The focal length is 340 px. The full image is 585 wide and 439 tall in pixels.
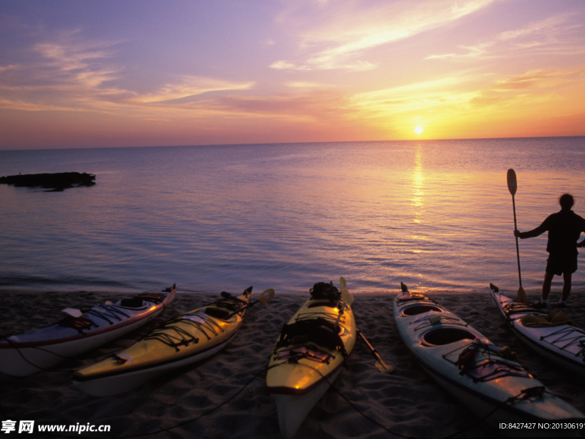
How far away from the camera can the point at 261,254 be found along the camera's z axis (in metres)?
10.6

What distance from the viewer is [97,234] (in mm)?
13350

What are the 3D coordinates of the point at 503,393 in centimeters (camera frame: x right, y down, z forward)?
(188, 154, 298)

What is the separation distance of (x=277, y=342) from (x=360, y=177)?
2754 cm

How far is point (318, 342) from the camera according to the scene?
404cm

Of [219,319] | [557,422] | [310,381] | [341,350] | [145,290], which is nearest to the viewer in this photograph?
[557,422]

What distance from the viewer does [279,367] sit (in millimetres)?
3500

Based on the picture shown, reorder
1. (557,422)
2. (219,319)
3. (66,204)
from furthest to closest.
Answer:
(66,204)
(219,319)
(557,422)

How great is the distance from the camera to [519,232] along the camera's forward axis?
18.5ft

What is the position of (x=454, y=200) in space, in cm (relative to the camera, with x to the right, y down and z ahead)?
(853, -98, 1774)

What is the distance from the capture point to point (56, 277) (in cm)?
903

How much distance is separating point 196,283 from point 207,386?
189 inches

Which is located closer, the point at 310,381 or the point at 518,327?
the point at 310,381

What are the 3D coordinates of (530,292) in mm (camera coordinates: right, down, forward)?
(4876, 1497, 6830)

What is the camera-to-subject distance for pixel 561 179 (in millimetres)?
23483

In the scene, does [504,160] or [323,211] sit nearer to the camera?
[323,211]

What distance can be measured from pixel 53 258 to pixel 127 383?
8.66 meters

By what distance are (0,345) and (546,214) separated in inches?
668

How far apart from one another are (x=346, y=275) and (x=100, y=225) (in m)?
11.6

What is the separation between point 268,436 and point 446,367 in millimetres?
1950

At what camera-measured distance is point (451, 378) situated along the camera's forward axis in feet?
11.4

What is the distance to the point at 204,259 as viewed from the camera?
33.6 feet

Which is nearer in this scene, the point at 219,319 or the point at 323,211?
the point at 219,319
